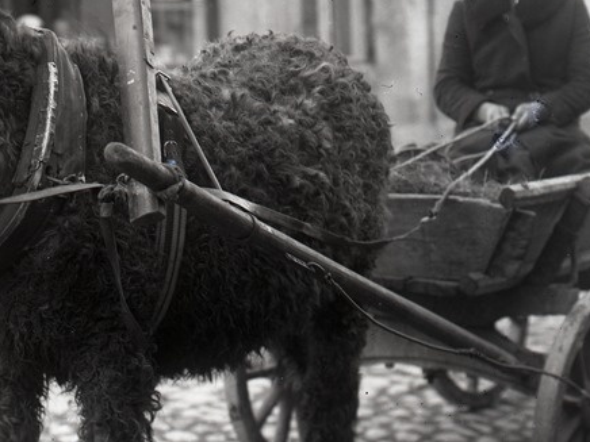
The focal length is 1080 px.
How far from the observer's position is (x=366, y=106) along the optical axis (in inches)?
160

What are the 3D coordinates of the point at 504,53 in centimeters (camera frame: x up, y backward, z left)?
(75, -486, -93)

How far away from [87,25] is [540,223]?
77.8 inches

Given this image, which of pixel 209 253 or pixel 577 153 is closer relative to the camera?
pixel 209 253

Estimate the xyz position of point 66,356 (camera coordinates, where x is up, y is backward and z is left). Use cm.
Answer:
(-38, -302, 65)

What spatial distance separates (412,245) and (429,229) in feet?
0.35

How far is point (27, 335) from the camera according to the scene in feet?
9.75

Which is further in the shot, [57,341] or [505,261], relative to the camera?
[505,261]

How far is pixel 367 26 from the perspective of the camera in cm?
1173

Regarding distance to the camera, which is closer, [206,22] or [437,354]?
[437,354]

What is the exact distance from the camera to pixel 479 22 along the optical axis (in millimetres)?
4853

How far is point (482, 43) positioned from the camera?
16.1ft

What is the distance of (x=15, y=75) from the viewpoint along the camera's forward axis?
288cm

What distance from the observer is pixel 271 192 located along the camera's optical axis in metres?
3.54

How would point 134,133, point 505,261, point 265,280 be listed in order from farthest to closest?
point 505,261, point 265,280, point 134,133

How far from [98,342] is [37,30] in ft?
2.95

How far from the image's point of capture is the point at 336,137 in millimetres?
3868

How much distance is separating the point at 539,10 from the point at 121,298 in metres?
2.68

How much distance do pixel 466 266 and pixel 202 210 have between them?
179 centimetres

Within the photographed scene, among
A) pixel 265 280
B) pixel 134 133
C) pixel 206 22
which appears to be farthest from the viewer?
pixel 206 22

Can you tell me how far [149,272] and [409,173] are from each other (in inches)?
74.4

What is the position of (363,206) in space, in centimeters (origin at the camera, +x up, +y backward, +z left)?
(5, -395, -25)

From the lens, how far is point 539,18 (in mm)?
4818
